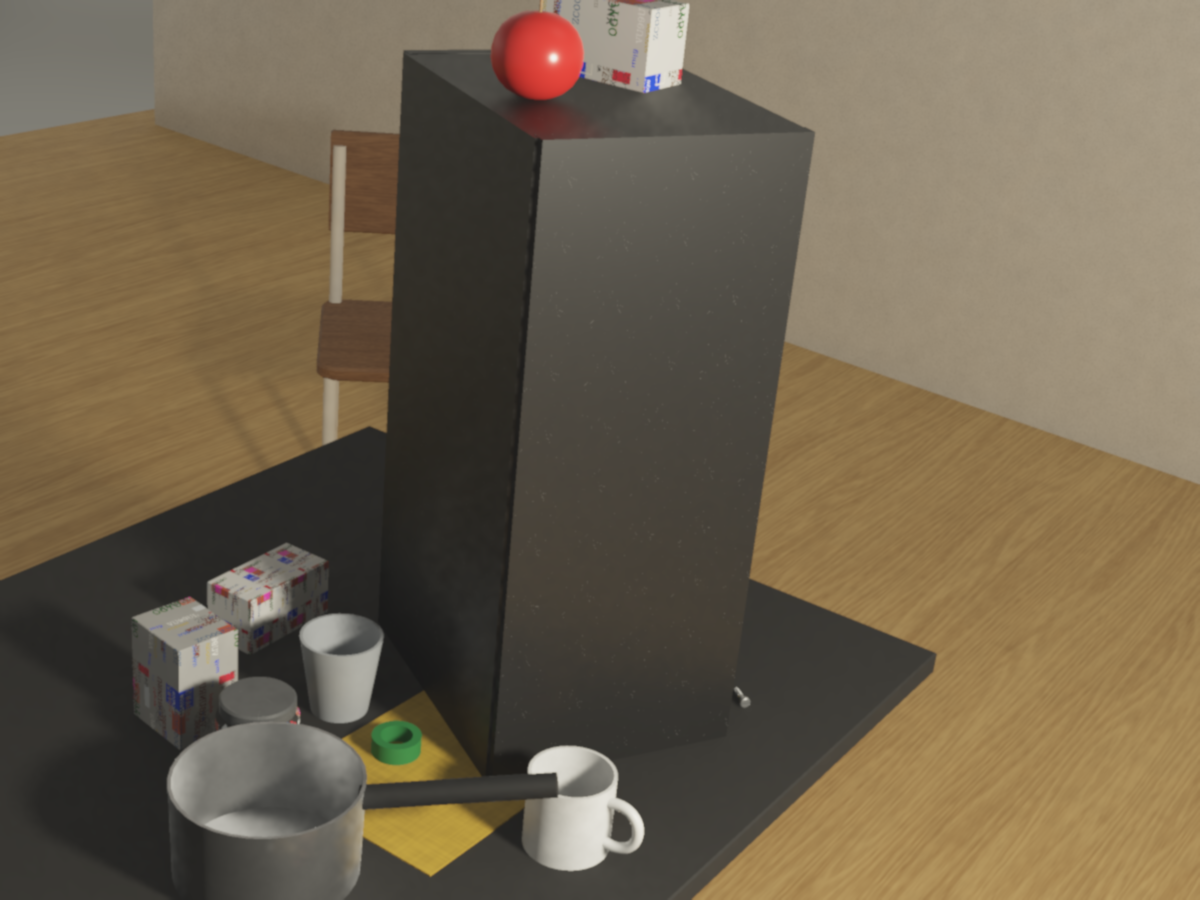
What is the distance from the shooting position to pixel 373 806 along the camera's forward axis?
57.47 inches

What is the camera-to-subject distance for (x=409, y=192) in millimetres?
1655

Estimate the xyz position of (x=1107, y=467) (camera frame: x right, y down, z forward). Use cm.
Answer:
(136.3, 4.7, 453.0)

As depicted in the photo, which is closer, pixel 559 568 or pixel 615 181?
pixel 615 181

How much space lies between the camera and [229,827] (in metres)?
1.54

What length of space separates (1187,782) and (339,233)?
209.7cm

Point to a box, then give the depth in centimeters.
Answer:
(628,40), 155.7 centimeters

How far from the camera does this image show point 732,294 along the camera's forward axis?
152.0cm

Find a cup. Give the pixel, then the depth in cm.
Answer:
[340, 665], 167.0 cm

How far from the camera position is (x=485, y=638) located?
62.96 inches

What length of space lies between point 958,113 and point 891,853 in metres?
2.40

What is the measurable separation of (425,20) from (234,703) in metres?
4.52

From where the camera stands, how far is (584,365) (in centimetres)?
148.1

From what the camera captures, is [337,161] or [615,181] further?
[337,161]

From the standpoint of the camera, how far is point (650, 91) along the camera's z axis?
1574 millimetres

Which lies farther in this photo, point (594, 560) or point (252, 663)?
point (252, 663)

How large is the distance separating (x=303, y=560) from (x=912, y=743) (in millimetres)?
1705

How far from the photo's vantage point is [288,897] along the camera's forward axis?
1.42m

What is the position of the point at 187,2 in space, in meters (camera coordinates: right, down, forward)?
(-1.582, -1.716, 6.466)
